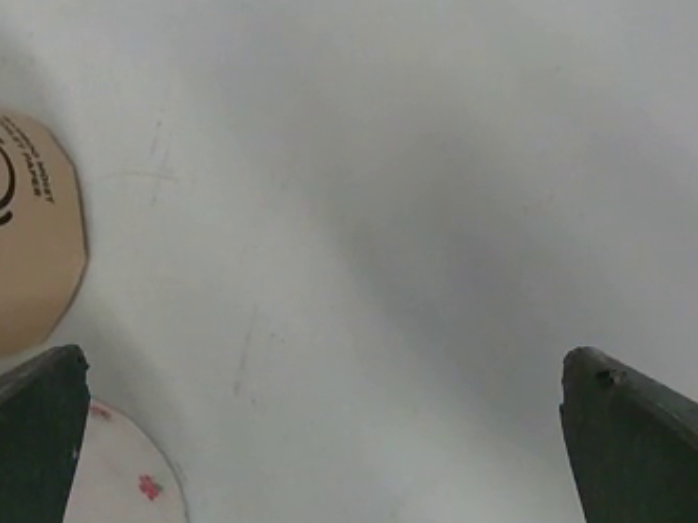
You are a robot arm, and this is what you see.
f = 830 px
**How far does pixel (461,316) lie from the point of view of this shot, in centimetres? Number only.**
26.2

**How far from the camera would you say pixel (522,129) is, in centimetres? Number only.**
25.8

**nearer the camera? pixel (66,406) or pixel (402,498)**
pixel (66,406)

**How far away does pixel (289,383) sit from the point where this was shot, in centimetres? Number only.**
28.0

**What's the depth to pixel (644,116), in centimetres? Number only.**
24.7

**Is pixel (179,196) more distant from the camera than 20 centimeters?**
Yes

